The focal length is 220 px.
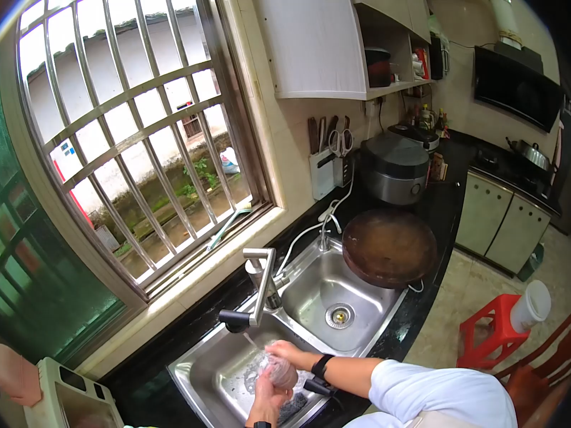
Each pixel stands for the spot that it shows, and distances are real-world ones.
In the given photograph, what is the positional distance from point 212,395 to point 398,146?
3.865ft

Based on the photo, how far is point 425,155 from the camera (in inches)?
28.69

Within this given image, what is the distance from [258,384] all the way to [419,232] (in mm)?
715

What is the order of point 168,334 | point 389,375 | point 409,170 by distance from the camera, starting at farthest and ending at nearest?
point 409,170
point 168,334
point 389,375

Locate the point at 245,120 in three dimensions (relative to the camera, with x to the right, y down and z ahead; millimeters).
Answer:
(-127, -301, 653)

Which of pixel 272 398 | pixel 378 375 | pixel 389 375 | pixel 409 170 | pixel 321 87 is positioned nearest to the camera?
pixel 389 375

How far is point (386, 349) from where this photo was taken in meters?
0.448

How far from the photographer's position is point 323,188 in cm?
86.9

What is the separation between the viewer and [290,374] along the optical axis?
0.399 m

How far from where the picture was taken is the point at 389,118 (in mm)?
1338

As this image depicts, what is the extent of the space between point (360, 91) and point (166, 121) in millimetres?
527

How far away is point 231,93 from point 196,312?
27.97 inches

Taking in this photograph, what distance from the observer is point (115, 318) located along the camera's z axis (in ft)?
1.477

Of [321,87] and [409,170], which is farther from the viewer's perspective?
[409,170]

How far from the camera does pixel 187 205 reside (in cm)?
389.2

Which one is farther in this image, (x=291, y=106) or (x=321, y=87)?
(x=291, y=106)

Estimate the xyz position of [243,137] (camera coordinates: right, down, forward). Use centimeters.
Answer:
(-14.0, -26.2, 71.5)

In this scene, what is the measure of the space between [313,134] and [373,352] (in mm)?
711

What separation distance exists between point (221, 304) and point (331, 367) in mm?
442

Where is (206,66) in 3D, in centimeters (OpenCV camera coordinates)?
(-24.2, -47.1, 54.5)

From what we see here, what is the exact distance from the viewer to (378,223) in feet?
2.527

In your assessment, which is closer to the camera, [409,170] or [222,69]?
[222,69]

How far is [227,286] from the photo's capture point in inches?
27.41
